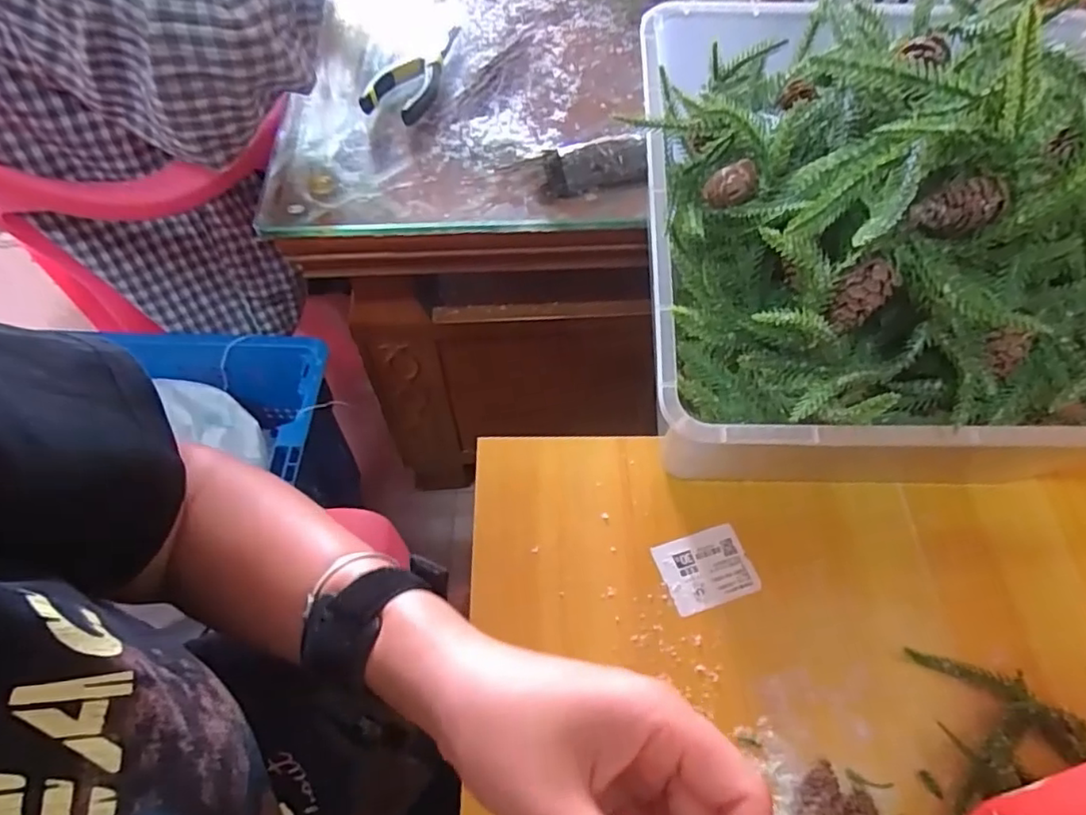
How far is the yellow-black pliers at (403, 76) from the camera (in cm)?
60.2
